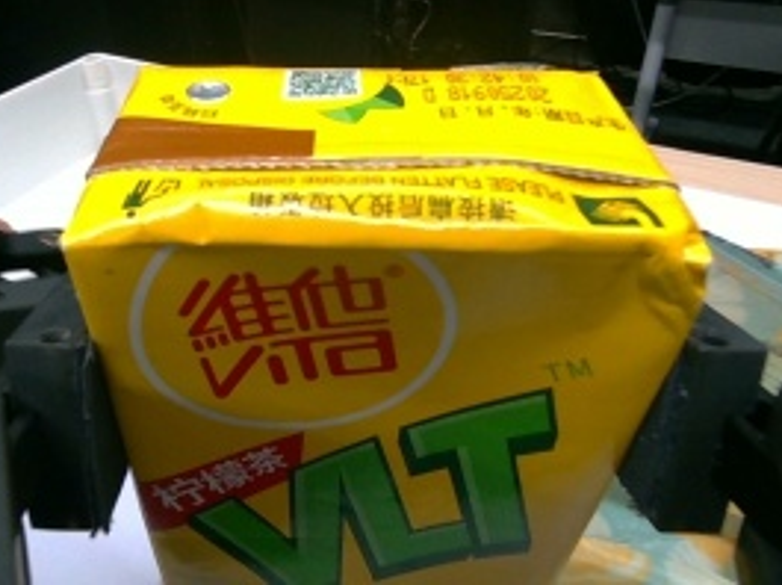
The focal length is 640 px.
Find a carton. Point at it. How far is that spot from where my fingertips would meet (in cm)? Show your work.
Where the fingertips would meet: pixel (347, 267), depth ~ 11.2 cm
Carton: pixel (382, 320), depth ~ 6.7 cm
Forward = object depth - fingertip depth = 6.7 - 11.2 = -4.5 cm
Right of the fingertips ~ 0.0 cm
Down from the fingertips ~ 0.3 cm
Straight-line distance = sqrt(forward**2 + right**2 + down**2) = sqrt((-4.5)**2 + 0.0**2 + 0.3**2) = 4.5 cm
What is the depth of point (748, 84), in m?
1.753
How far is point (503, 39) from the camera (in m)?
1.739
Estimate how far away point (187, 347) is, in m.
0.069
